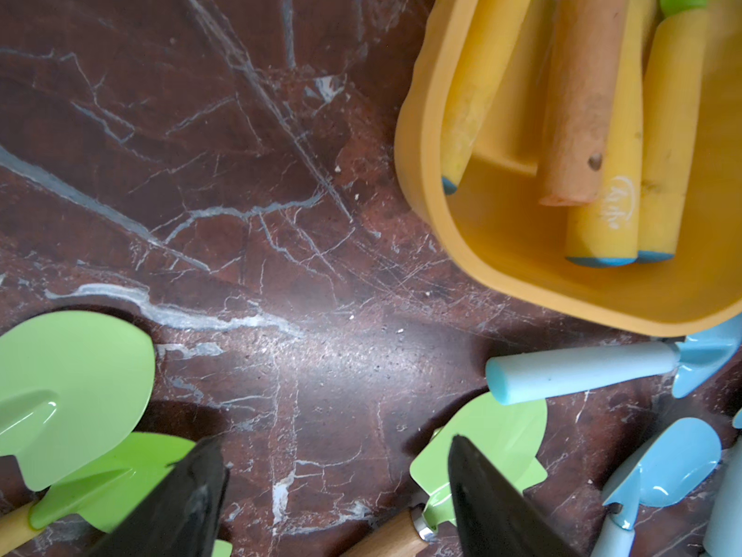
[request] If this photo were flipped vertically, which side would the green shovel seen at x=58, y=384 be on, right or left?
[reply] left
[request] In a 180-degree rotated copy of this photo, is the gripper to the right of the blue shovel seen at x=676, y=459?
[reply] yes
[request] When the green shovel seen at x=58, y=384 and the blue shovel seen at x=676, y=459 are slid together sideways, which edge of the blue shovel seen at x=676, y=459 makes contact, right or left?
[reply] left
